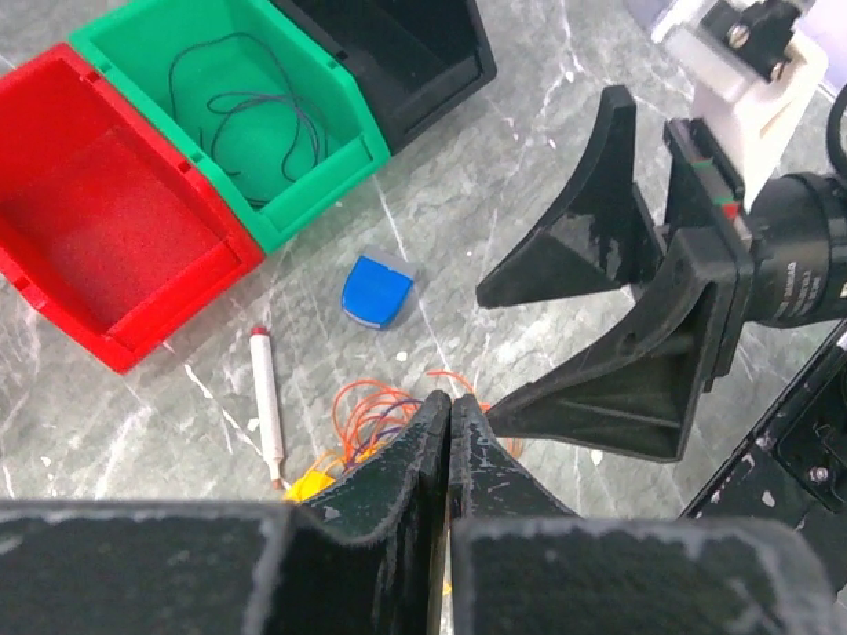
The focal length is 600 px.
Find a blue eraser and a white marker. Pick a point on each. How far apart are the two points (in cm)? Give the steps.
Blue eraser: pixel (379, 283), depth ≈ 42.7 cm
White marker: pixel (262, 349), depth ≈ 41.3 cm
Offset across the image ≈ 9.2 cm
Depth offset = 42.7 − 41.3 = 1.4 cm
Total distance = √(offset across the image² + depth offset²) = √(9.2² + 1.4²) = 9.3 cm
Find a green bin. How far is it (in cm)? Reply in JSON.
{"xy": [245, 94], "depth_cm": 47.4}
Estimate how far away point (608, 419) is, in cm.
23.7
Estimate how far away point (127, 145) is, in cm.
44.4
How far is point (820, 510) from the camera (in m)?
0.446
